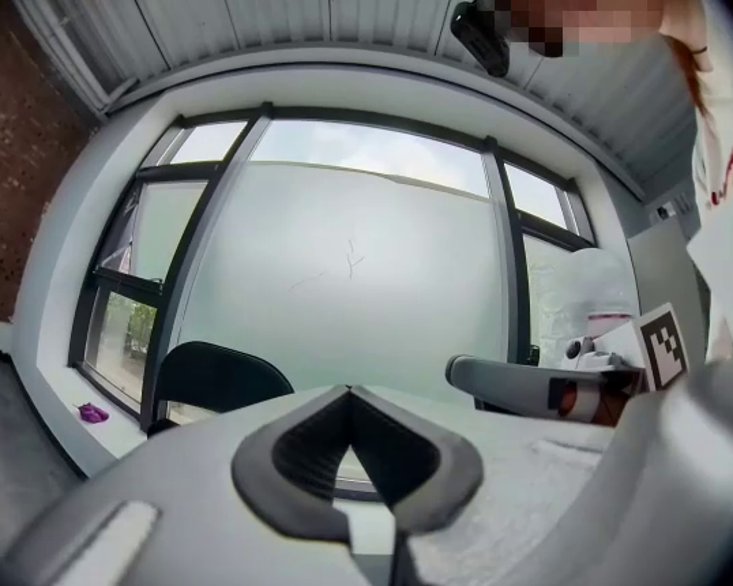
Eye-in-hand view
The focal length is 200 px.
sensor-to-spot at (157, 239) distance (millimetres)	900
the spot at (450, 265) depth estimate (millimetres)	981
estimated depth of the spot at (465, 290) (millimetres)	963
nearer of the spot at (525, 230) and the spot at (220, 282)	spot at (220, 282)
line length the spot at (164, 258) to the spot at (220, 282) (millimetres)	518
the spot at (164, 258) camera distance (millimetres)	885
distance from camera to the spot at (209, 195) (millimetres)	829
